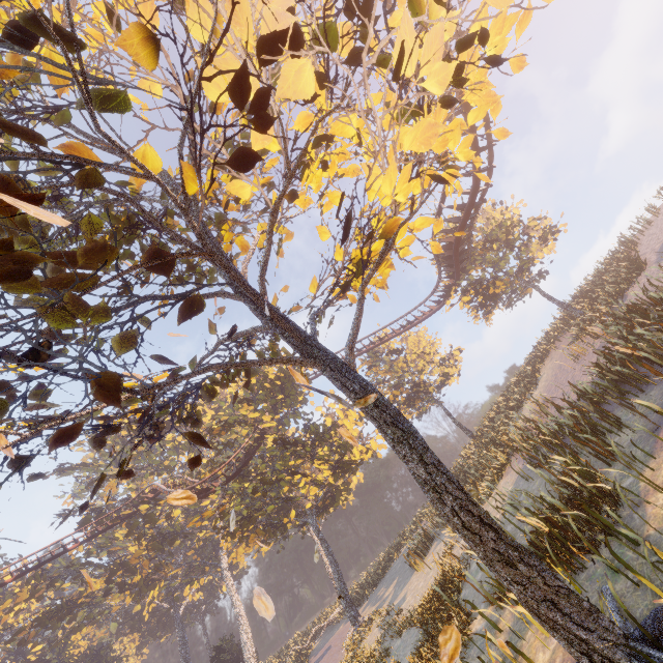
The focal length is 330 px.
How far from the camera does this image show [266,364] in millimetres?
4680

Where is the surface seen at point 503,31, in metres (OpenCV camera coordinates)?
(2.62, -4.56, 5.04)

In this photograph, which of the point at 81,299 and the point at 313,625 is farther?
the point at 313,625

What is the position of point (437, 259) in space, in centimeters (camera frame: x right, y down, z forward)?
(696, -472, 2173)

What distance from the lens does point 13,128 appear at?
6.72 feet

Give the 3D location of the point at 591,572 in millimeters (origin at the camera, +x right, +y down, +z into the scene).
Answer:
(4724, 4385, 6035)

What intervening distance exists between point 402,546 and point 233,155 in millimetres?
38696

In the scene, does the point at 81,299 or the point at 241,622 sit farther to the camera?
the point at 241,622

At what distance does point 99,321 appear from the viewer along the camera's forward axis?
3158 mm

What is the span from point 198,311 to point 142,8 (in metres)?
4.02

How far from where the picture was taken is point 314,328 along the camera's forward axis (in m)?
5.69

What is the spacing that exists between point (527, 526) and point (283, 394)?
71.2 feet

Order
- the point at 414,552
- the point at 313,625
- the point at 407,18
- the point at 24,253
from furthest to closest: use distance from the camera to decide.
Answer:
the point at 313,625
the point at 414,552
the point at 407,18
the point at 24,253

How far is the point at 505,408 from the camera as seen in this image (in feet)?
89.8

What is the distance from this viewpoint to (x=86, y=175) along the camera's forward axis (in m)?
2.62

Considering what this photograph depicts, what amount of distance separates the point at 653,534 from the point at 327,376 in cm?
587

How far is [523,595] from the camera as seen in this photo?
3.83m

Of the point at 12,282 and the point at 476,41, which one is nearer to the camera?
the point at 12,282

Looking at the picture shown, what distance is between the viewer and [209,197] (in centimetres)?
984

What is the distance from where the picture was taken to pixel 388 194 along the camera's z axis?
14.8ft

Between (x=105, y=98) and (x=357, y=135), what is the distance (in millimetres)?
5679

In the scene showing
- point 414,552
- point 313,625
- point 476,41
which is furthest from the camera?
point 313,625

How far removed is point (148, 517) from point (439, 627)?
32754 millimetres
